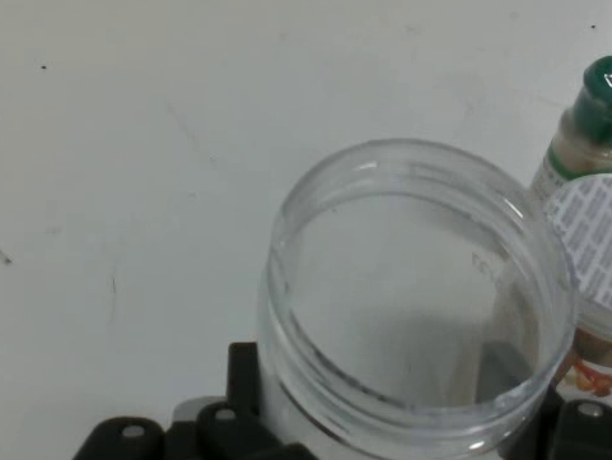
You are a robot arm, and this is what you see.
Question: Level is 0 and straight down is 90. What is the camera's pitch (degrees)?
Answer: 49 degrees

